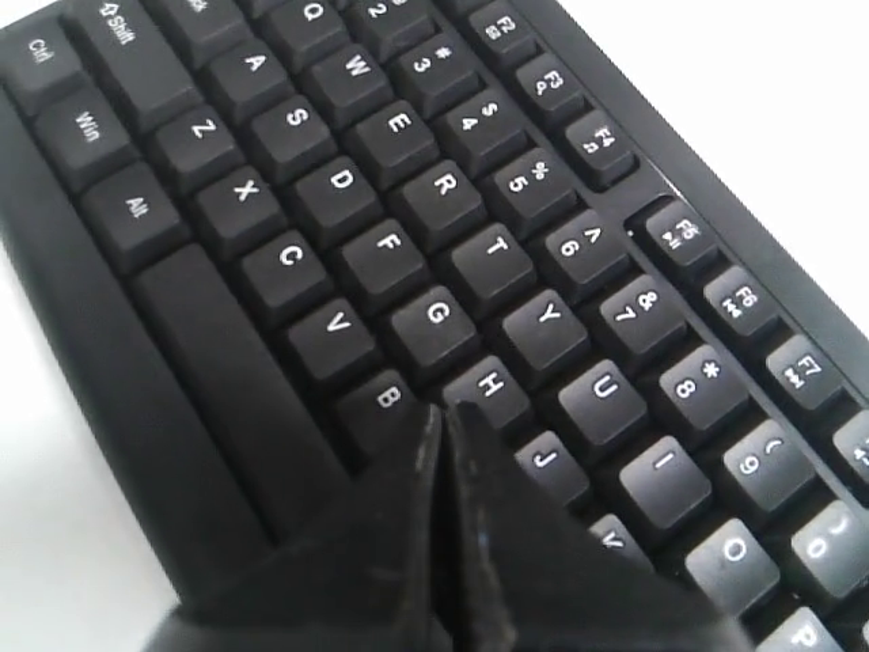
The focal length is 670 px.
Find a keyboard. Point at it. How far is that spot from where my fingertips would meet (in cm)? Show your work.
Where the fingertips would meet: at (441, 487), depth ≈ 12.0 cm
Keyboard: at (293, 220), depth ≈ 15.1 cm
Forward = object depth - fingertip depth = 15.1 - 12.0 = 3.1 cm
Right of the fingertips ≈ -3.3 cm
Down from the fingertips ≈ -5.1 cm
Straight-line distance = sqrt(forward^2 + right^2 + down^2) = sqrt(3.1^2 + (-3.3)^2 + (-5.1)^2) = 6.8 cm
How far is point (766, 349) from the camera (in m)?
0.143
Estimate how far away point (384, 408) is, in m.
0.137
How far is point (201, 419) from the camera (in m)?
0.139
